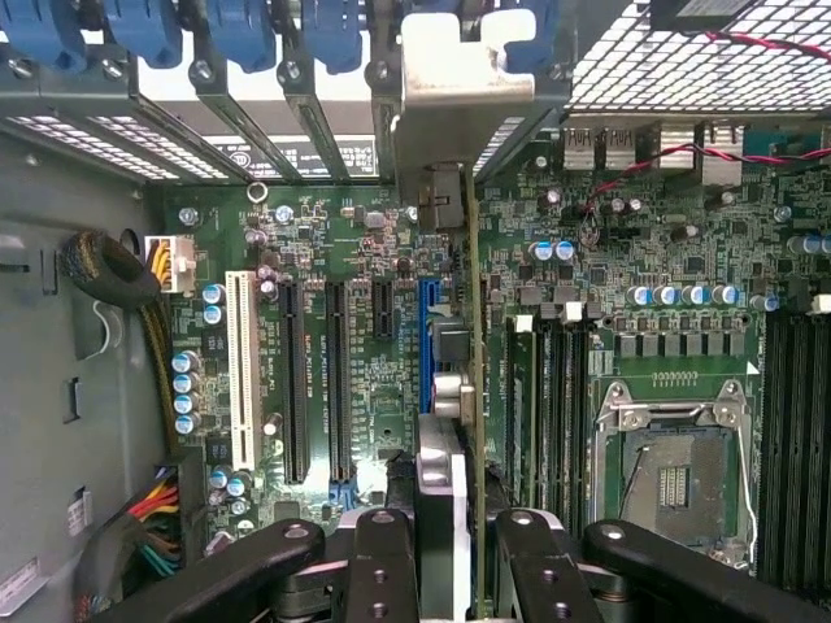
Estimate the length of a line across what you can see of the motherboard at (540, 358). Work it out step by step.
Real size ≈ 27.4 cm
Edge pixels: (173, 344), (765, 367)
Size in pixels = √((765 - 173)² + (367 - 344)²) = 592 px
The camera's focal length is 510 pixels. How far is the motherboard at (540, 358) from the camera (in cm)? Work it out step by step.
Depth = focal length · real size / size in pixels = 510 · 27.4 / 592 = 23.6 cm
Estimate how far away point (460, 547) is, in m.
0.115
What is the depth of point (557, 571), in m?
0.085
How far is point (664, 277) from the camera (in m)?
0.235
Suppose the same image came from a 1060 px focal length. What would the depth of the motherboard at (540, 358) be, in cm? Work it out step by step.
Depth = focal length · real size / size in pixels = 1060 · 27.4 / 592 = 49.1 cm
